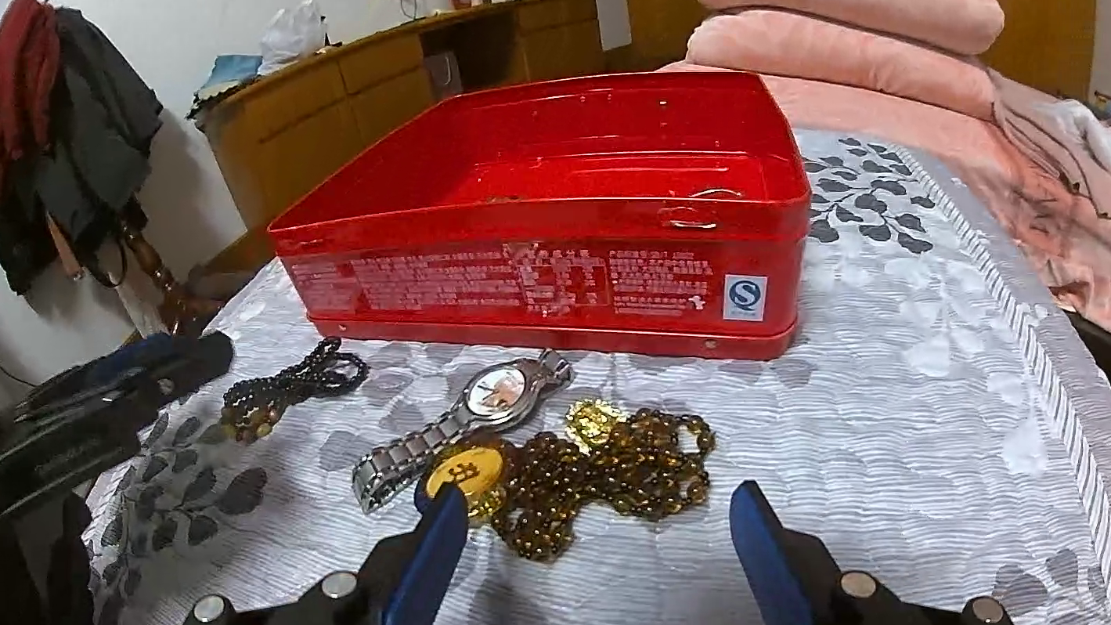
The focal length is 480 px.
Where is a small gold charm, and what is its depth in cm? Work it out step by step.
Pixel: (591, 418)
Edge pixels: (572, 440), (609, 403)
Size in the image = sqrt((609 - 572)^2 + (440 - 403)^2) = 52 px
Physical size ≈ 1.8 cm
Depth = focal length * physical size / size in the image = 480 * 1.8 / 52 = 16.6 cm
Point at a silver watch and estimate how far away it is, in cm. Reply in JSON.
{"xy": [504, 393], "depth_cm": 17.4}
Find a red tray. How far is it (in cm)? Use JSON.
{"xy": [639, 213], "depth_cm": 14.8}
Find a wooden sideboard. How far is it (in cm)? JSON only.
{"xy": [278, 135], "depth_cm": 112.5}
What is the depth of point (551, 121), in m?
0.340
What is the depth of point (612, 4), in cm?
298.2
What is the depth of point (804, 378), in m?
0.169
